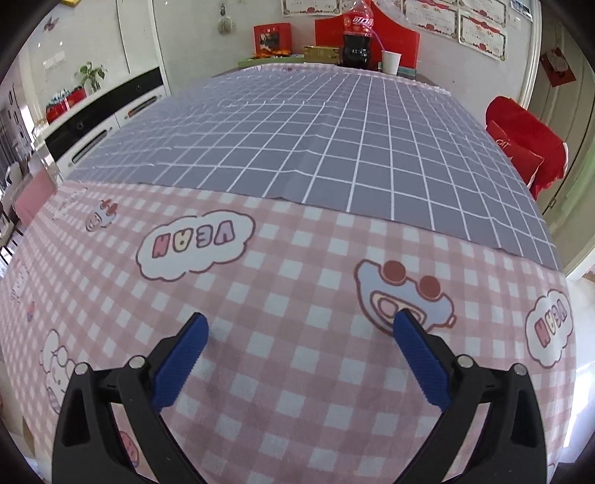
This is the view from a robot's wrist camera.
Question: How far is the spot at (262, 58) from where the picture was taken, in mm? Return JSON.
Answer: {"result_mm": 717}

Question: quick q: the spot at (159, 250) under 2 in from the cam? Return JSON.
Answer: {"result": false}

